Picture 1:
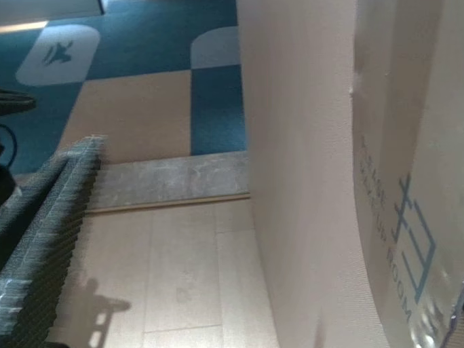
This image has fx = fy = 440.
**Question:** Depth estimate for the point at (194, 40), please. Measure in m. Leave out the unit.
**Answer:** 2.43

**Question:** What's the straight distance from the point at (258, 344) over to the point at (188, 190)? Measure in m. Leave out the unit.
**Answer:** 0.59

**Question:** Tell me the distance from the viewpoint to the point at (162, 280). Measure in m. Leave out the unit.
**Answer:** 1.20

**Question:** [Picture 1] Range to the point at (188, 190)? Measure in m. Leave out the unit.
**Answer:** 1.45

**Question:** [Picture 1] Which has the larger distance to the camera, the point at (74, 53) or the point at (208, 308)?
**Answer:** point at (74, 53)

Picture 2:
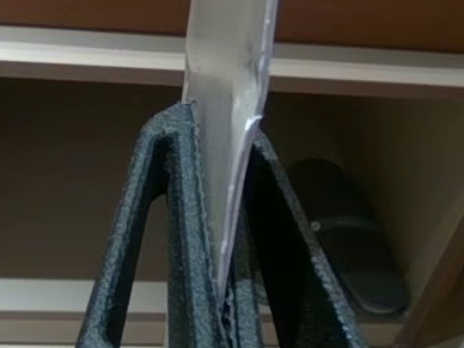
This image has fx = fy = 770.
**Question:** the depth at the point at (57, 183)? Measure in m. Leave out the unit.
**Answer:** 1.07

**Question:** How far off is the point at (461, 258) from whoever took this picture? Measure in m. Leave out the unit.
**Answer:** 0.95

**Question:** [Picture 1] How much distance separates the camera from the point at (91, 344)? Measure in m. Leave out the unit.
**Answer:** 1.08

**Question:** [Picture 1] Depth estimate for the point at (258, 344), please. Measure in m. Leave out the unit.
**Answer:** 1.02

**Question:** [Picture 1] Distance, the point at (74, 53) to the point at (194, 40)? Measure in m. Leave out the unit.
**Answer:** 0.69

